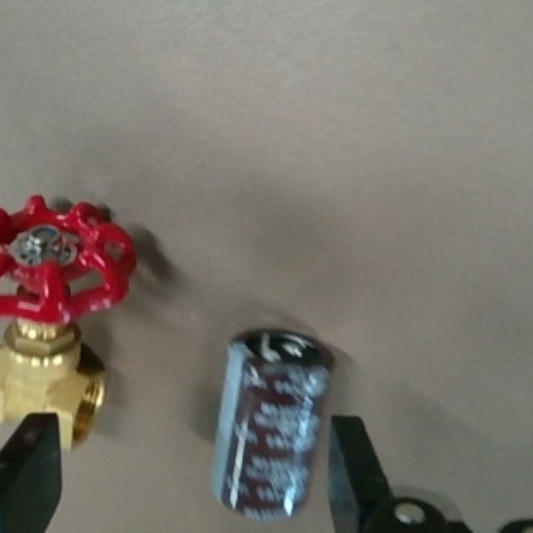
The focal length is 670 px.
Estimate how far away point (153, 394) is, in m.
0.22
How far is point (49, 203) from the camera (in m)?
0.21
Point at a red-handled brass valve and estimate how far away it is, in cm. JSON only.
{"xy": [59, 267], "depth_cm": 17.5}
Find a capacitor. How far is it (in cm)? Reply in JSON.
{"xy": [281, 370], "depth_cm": 17.9}
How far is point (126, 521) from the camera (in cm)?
23.0
